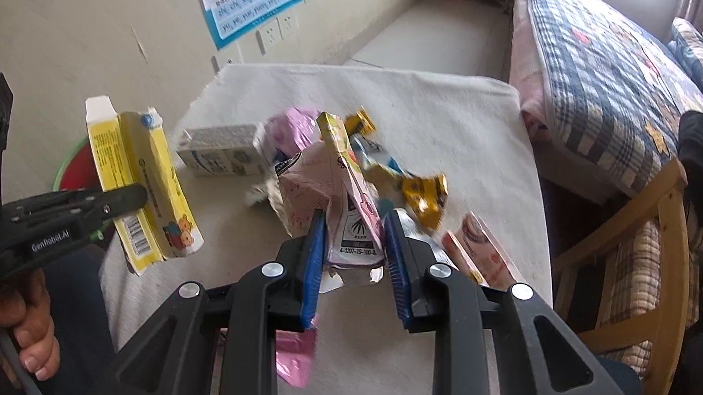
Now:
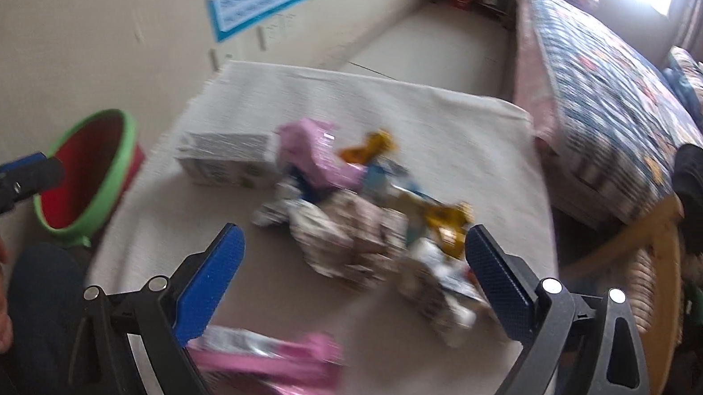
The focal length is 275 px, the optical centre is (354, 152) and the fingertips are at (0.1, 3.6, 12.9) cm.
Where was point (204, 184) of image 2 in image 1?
[204, 175]
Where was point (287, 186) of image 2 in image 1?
[271, 168]
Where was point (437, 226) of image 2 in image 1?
[413, 198]
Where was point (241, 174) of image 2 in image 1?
[233, 162]
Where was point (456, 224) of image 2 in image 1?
[431, 195]
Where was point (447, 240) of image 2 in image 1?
[422, 210]
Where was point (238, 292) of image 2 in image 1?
[229, 266]
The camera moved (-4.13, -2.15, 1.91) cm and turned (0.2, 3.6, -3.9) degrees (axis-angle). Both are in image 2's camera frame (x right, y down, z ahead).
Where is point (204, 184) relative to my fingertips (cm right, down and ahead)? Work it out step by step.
Same point in image 1: (204, 175)
Lens distortion: too large to triangulate
Depth by eye ≈ 28.5 cm
Right of the camera ≈ -17.5 cm
Down from the camera ≈ 3.7 cm
From the fingertips = (right, down, depth) - fingertips = (-17.5, 3.7, 28.5) - (0.1, 3.6, 12.9) = (-17.6, 0.1, 15.6) cm
Between the fingers? no
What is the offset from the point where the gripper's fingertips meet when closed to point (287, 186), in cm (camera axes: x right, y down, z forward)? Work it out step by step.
Same point in image 1: (271, 168)
Lens distortion: small
Without the rotation = (271, 168) rotated by (-0.2, -3.6, 3.9) degrees = (251, 163)
Disparity in x = 251 - 287 = -36 px
Pixels from centre = 251 - 354 = -103 px
Depth = (focal length × move right - pixels from centre × move ahead) / disparity = (275 × (-4.13) - (-103) × 1.91) / (-36) = (-1135.75 - (-196.73)) / (-36) = -939.02 / (-36) = 26.1 cm
Right of the camera ≈ -6.6 cm
Down from the camera ≈ 3.3 cm
From the fingertips = (right, down, depth) - fingertips = (-6.6, 3.3, 26.1) - (0.1, 3.6, 12.9) = (-6.7, -0.3, 13.2) cm
Between the fingers? no
